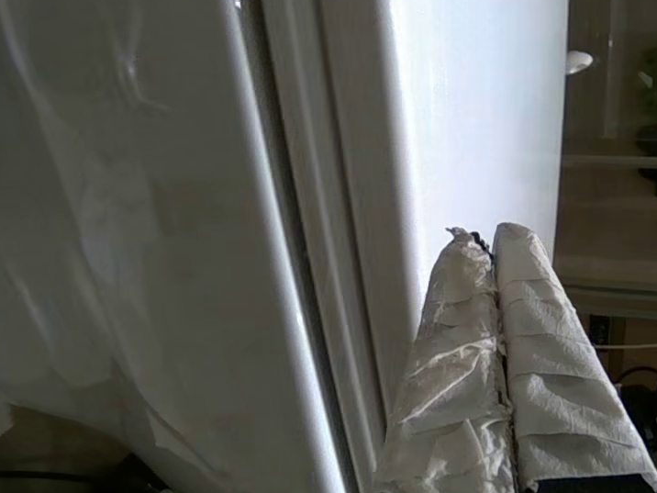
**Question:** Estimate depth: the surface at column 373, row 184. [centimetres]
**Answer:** 17.5 cm

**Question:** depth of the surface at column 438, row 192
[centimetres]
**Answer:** 20.2 cm

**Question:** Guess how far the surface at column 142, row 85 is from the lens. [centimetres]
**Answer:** 18.4 cm

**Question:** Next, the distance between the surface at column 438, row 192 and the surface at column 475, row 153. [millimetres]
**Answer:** 62 mm

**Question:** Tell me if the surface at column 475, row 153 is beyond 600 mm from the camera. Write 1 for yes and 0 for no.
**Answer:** 0

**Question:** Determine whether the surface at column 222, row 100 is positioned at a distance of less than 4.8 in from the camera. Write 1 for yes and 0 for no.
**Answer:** 0

